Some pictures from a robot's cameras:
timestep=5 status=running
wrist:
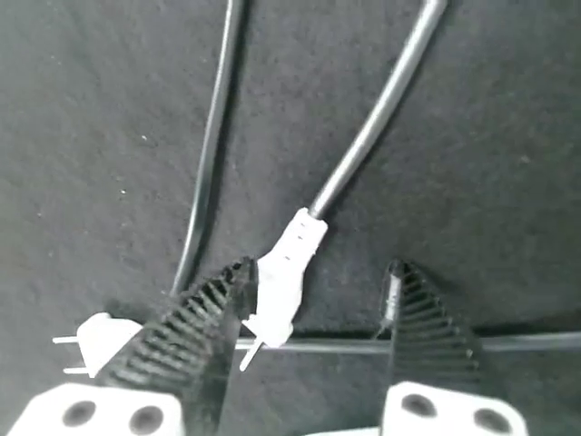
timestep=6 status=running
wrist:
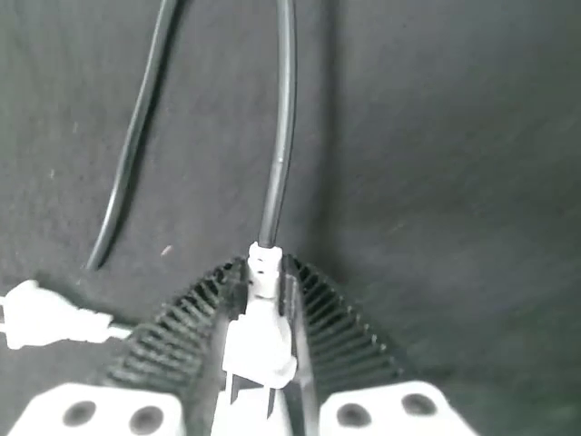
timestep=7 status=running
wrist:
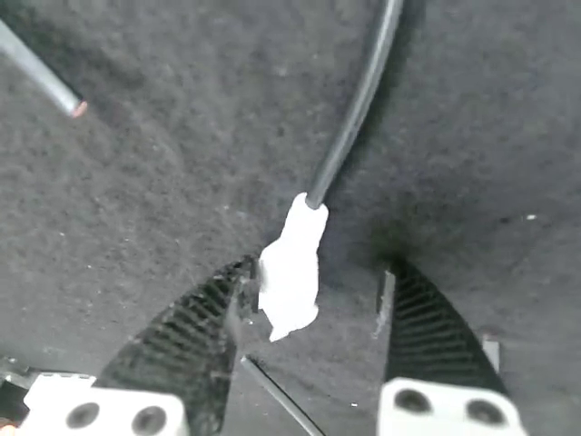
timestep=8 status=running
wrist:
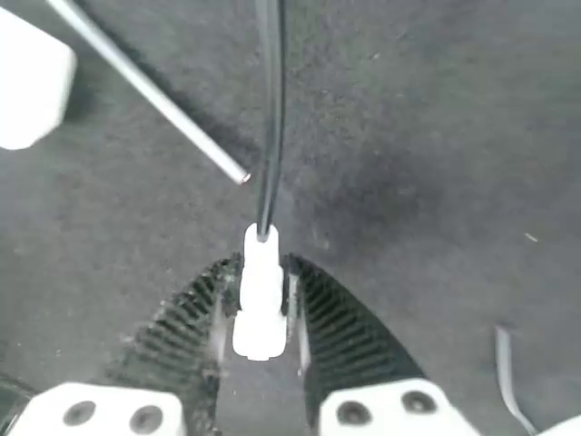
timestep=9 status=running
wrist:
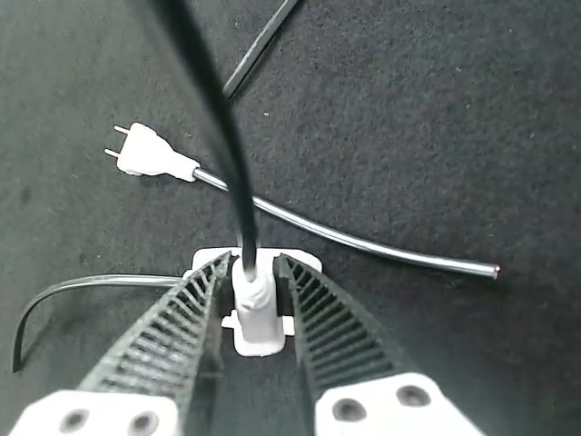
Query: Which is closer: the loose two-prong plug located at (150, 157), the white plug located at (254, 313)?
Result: The nearer one is the white plug.
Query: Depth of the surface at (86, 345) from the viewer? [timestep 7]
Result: About 0.231 meters from the camera.
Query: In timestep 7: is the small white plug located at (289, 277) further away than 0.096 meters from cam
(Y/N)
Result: Y
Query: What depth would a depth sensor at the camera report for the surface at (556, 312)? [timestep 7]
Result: 0.115 meters.
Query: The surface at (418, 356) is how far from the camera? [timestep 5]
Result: 0.086 meters or so.
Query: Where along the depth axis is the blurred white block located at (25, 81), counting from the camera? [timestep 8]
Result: About 0.115 meters from the camera.
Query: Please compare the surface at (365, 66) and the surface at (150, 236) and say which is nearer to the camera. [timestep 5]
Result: The surface at (365, 66) is nearer.
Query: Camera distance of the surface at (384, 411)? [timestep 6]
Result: Approximately 0.073 meters.
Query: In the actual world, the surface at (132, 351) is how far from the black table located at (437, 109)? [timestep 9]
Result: Roughly 0.130 meters in a straight line.
